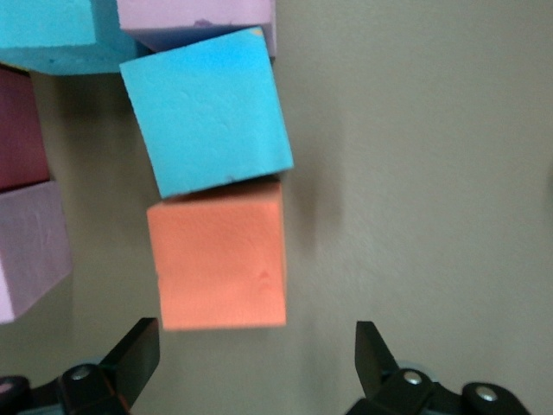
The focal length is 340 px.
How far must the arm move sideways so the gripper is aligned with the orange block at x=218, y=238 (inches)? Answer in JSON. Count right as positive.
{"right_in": -0.6}

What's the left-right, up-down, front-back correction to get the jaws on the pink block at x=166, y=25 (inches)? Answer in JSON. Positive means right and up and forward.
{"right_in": -1.4, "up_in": 5.5, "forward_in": -0.7}

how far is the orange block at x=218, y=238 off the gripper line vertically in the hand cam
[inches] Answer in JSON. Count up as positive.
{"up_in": 2.1}

